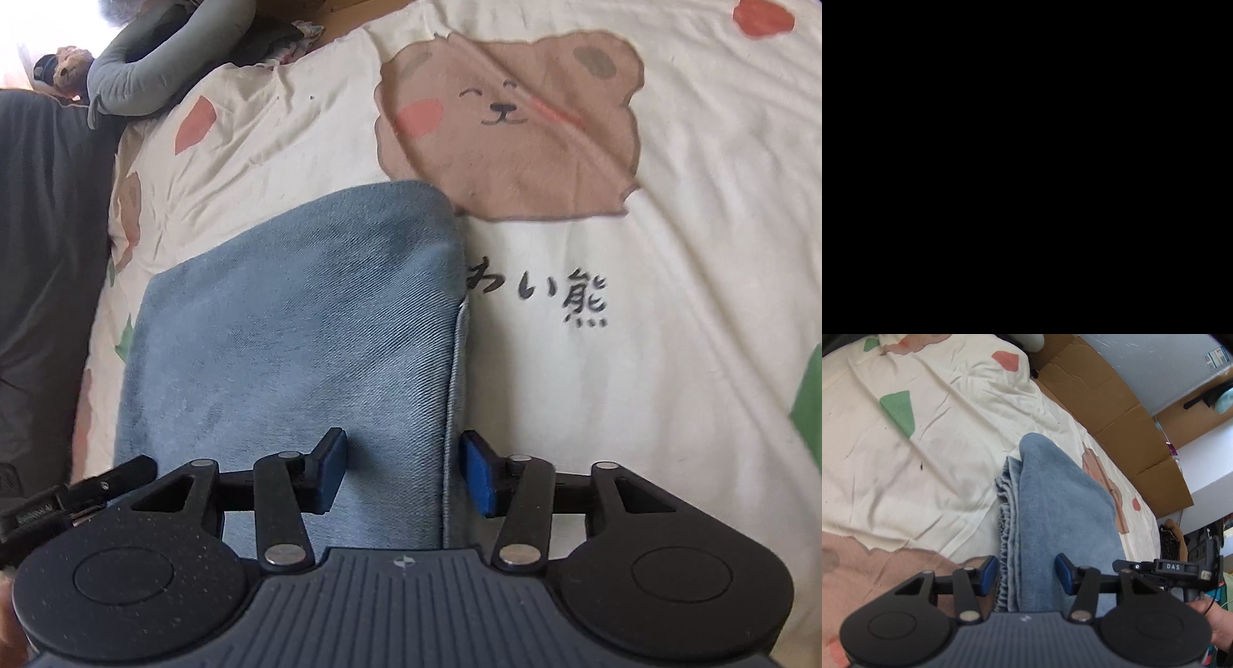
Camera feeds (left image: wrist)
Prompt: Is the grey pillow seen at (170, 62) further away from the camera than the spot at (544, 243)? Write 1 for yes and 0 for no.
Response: 1

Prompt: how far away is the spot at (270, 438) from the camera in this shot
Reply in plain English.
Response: The image puts the spot at (270, 438) at a depth of 14.3 centimetres.

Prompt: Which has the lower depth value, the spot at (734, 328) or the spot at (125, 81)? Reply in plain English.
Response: Comparing how far the spot at (734, 328) and the spot at (125, 81) are from the camera, the nearer is the spot at (734, 328).

